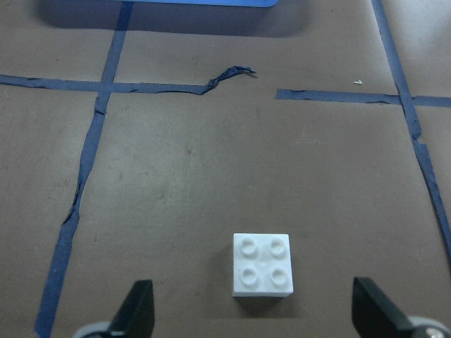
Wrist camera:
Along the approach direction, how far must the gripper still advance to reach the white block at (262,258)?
0.02 metres.
